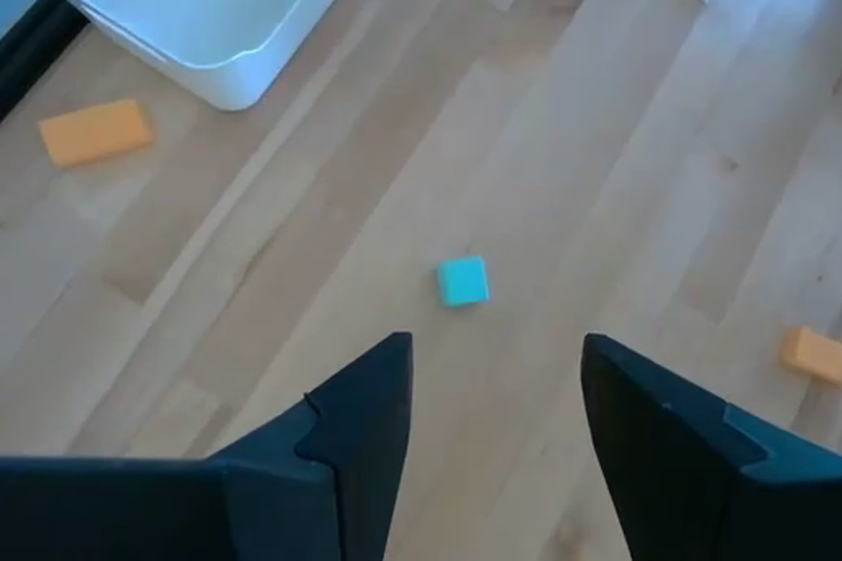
The white bin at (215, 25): how far in front of the fingers, along the direction the hand points, in centimetres? Just the number.
33.6

You're looking through the wrist camera. How would you move to aim straight at the white bin, in centimetres?
18.5 to the left, then 9.4 up

Euclidean distance, fingertips → the teal cube at (460, 273), in centimetres? Just the number.
26.7

